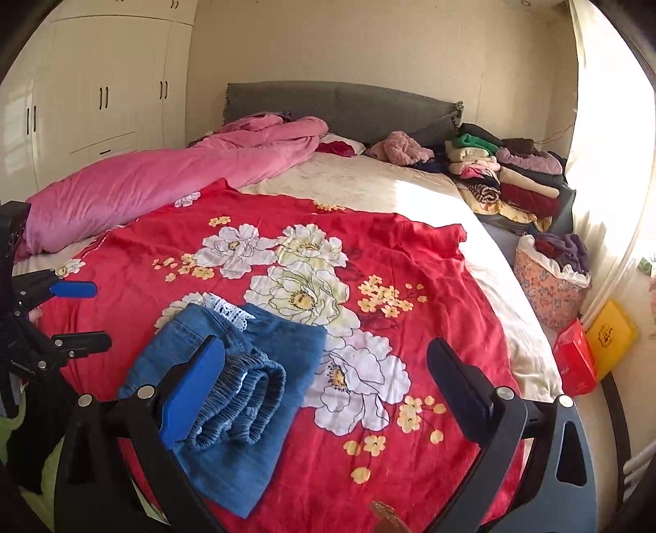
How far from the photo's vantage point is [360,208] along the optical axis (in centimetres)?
76.0

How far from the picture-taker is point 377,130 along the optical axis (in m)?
1.78

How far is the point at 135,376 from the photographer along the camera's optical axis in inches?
7.49

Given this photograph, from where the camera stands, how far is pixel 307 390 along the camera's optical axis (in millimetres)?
248

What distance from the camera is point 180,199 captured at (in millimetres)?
651

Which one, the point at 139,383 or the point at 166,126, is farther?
the point at 166,126

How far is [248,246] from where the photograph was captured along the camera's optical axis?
0.46m

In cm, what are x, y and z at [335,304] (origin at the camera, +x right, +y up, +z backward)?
(1.5, -5.1, -37.5)

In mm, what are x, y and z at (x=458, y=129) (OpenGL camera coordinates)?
(1024, 1082, -1522)

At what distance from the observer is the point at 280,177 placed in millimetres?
995

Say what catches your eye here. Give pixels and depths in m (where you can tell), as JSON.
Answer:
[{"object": "red bag", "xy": [573, 356]}, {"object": "pink duvet", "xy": [164, 180], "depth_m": 0.597}, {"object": "grey headboard", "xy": [347, 107], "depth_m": 1.771}, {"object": "bedspread", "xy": [410, 254], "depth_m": 0.498}, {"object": "yellow bag", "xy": [610, 340]}, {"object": "floral basket", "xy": [550, 287]}]

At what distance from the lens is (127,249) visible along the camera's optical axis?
0.43m

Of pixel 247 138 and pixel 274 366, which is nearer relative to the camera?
pixel 274 366

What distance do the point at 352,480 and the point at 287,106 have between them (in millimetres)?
2373

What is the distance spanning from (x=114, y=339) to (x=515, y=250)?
1.87 meters

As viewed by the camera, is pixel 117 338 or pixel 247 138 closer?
pixel 117 338

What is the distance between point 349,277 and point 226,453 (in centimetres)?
33.0

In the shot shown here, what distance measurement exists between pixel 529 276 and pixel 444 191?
712mm
